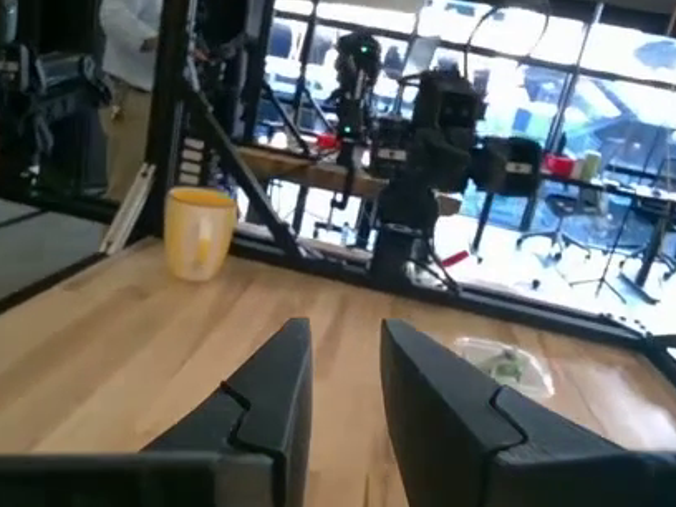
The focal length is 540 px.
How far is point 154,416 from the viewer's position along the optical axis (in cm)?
40.5

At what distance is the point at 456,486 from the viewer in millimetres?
74

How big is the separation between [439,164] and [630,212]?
392.5 cm

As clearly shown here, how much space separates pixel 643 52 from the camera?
4006 millimetres

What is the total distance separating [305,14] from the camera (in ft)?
11.840

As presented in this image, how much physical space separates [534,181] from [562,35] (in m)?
4.050

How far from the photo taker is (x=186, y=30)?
0.710 metres

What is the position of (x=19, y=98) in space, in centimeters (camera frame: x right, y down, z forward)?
(-47.4, -23.0, 77.3)

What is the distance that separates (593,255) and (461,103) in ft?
12.841

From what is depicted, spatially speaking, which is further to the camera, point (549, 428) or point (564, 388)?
point (564, 388)

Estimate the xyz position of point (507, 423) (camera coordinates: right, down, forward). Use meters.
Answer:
(0.021, 0.021, 0.068)

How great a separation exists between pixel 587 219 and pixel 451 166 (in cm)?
385.4

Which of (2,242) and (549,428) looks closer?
(549,428)

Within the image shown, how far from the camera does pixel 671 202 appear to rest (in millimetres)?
3896

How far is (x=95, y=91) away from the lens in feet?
3.200

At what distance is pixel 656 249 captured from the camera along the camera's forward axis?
3.978 metres

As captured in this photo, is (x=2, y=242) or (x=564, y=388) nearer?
(x=564, y=388)

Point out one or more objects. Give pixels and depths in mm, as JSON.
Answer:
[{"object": "cup", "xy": [199, 231], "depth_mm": 632}]
